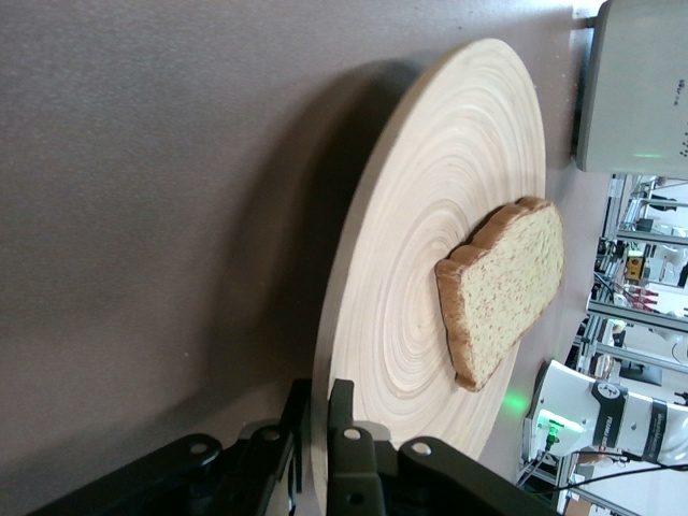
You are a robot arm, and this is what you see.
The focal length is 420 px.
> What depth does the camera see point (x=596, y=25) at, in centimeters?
Roughly 57.5cm.
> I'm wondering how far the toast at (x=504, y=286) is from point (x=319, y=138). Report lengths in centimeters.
Somewhere around 19.7cm.
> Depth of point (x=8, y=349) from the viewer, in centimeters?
That's 10.2cm.
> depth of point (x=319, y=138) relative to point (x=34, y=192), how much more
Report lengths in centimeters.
Just about 7.8cm.
